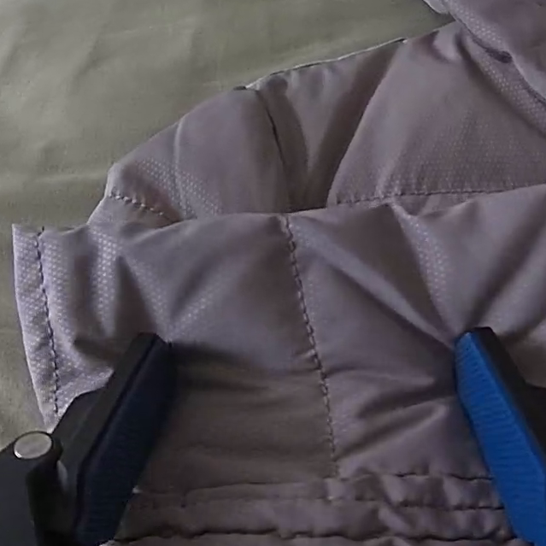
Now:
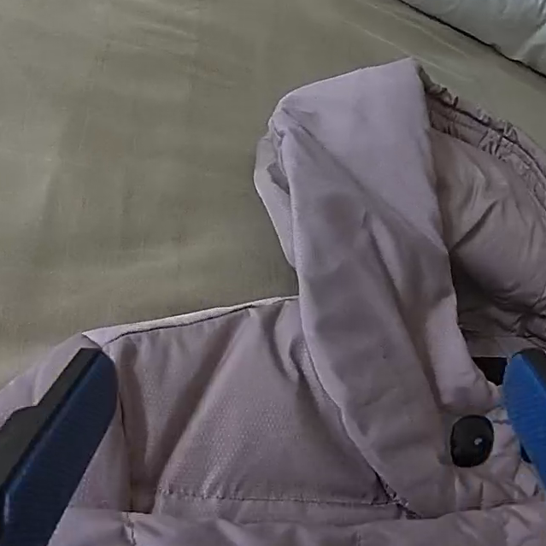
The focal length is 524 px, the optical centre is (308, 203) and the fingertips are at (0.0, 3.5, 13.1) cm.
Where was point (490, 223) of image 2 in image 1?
out of view
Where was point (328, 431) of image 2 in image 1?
[513, 102]
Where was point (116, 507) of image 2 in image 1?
[268, 209]
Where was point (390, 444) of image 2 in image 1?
out of view
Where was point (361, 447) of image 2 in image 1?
out of view
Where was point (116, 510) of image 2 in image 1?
[268, 211]
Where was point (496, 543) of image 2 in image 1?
out of view
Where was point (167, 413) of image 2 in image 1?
[325, 125]
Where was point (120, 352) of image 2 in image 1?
[266, 85]
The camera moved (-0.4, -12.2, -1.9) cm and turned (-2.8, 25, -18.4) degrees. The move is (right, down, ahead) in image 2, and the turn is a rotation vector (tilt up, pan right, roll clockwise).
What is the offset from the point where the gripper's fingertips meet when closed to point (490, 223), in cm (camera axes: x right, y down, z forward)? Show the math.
In image 1: out of view, so can't triangulate
Estimated depth: about 27.6 cm
Right of the camera: about 10.0 cm
Down from the camera: about 1.1 cm
From the fingertips = (right, down, depth) - fingertips = (10.0, 1.1, 27.6) - (0.0, 3.5, 13.1) = (10.0, -2.4, 14.5) cm
Between the fingers? no
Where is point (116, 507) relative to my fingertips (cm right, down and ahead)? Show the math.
In image 1: (268, 209)
Lens distortion: too large to triangulate
Estimated depth: about 14.6 cm
Right of the camera: about -6.4 cm
Down from the camera: about 10.2 cm
From the fingertips = (right, down, depth) - fingertips = (-6.4, 10.2, 14.6) - (0.0, 3.5, 13.1) = (-6.4, 6.7, 1.5) cm
Between the fingers? no
